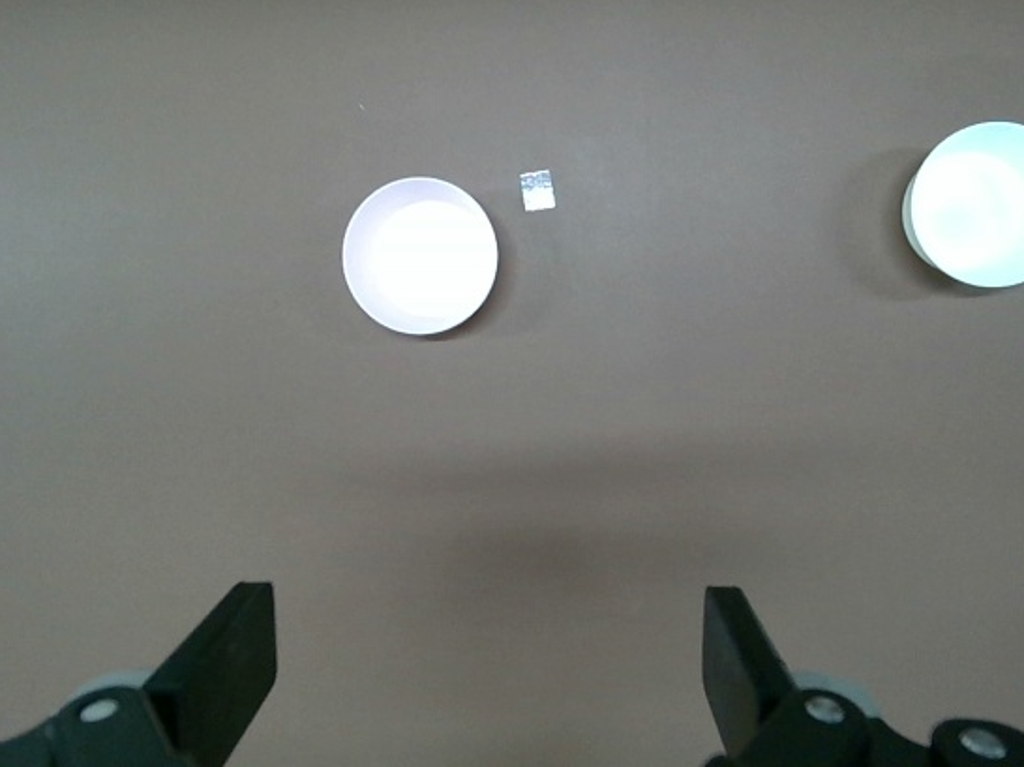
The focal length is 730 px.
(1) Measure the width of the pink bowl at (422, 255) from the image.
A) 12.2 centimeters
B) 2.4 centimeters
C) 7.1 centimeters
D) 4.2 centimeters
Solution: A
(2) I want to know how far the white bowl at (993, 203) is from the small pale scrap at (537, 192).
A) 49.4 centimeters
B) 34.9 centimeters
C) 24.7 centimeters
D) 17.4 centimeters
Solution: B
